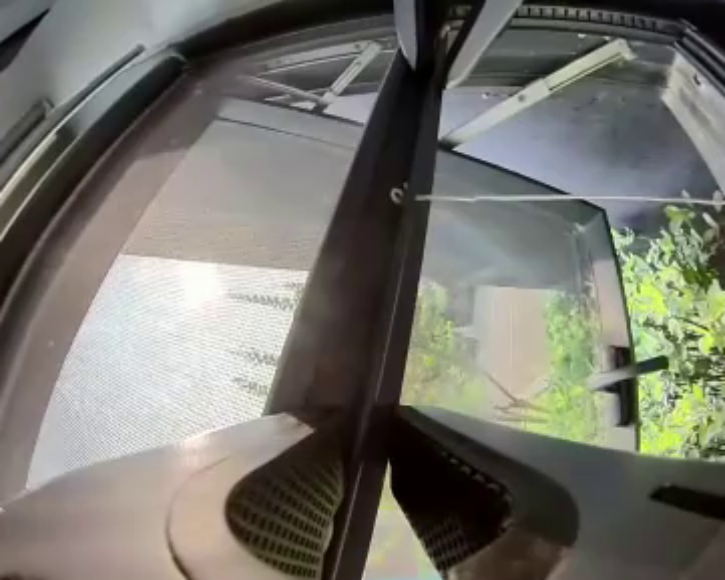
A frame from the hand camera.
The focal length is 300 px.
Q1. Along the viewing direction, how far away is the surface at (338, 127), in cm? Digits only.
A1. 45.9

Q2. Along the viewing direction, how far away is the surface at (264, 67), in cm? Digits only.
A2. 39.3

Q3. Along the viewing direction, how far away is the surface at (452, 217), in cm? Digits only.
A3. 46.5

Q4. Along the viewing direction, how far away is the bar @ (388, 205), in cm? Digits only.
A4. 13.3

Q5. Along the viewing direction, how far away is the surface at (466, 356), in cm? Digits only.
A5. 38.1

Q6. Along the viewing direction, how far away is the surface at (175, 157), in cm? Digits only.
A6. 41.9

